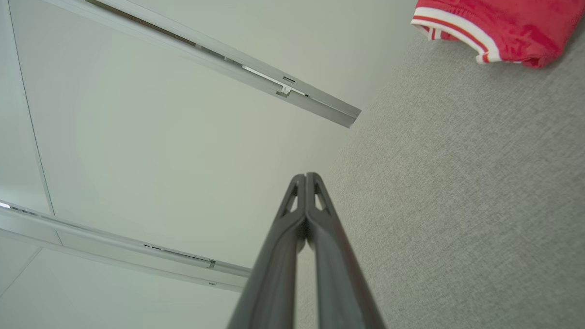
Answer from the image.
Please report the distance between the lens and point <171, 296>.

127.5 cm or so.

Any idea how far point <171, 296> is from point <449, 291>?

About 147.7 cm.

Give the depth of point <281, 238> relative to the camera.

Point <281, 238> sits about 7.1 cm away.

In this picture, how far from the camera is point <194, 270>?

About 128.2 cm from the camera.

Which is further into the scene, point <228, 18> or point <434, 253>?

Point <228, 18> is deeper.

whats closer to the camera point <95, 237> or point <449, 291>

Going with point <449, 291>.

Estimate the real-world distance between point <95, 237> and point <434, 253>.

approx 143.9 cm

